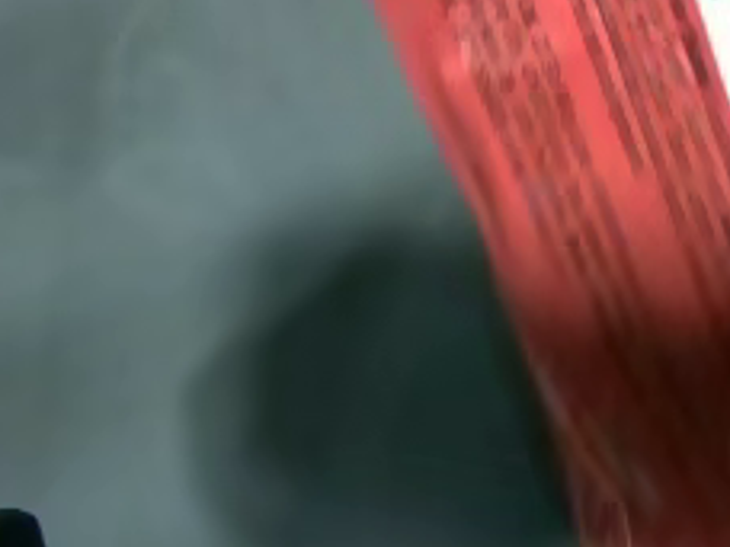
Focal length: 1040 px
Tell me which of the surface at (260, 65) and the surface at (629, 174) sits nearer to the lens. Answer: That would be the surface at (629, 174).
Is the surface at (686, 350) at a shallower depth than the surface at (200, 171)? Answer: yes
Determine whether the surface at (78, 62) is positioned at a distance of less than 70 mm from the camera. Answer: no
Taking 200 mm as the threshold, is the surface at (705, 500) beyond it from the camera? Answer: no
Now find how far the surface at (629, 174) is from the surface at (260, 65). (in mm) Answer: Roughly 40 mm in a straight line.
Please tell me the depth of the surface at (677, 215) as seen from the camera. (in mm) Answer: It's roughly 83 mm from the lens.
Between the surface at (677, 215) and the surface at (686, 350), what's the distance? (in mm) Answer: Around 13 mm, point to point.
